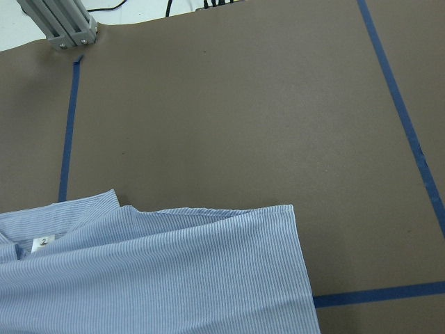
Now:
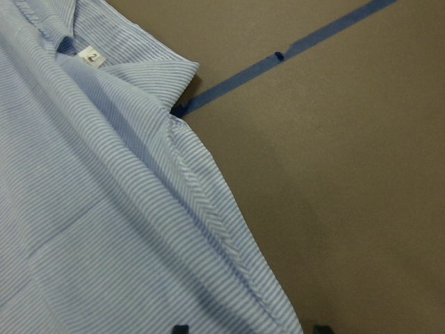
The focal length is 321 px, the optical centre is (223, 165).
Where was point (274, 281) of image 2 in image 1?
out of view
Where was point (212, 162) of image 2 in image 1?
out of view
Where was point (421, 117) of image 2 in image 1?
out of view
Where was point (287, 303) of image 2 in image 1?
out of view
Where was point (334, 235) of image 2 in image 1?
out of view
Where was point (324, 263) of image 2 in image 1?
out of view
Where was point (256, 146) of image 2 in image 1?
out of view
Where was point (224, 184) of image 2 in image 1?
out of view
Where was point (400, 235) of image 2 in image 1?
out of view
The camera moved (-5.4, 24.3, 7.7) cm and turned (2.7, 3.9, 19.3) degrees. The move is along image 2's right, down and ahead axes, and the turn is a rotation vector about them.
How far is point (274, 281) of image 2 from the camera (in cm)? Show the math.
Match in image 1: out of view, so can't triangulate
Depth by eye ≈ 16.1 cm
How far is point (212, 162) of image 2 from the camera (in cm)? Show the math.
Match in image 1: out of view, so can't triangulate
Depth by eye ≈ 19.1 cm
